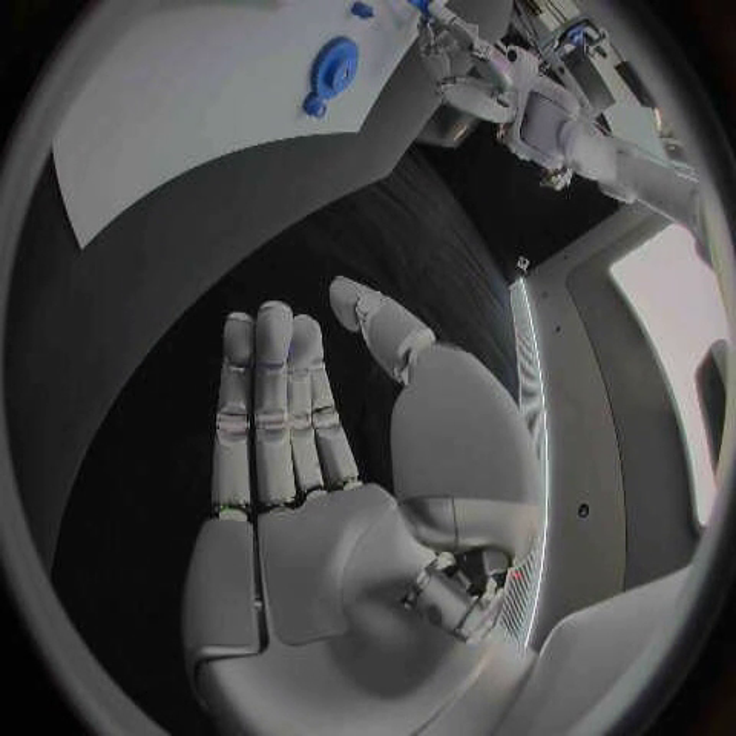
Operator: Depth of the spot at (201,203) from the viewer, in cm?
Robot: Roughly 13.8 cm
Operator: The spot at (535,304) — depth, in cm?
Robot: Roughly 215.8 cm
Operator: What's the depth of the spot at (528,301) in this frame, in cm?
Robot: Roughly 227.5 cm
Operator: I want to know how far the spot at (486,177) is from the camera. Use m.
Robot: Roughly 1.891 m
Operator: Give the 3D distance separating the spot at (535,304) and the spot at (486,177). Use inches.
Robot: Roughly 58.5 in
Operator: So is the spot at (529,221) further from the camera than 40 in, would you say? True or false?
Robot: True
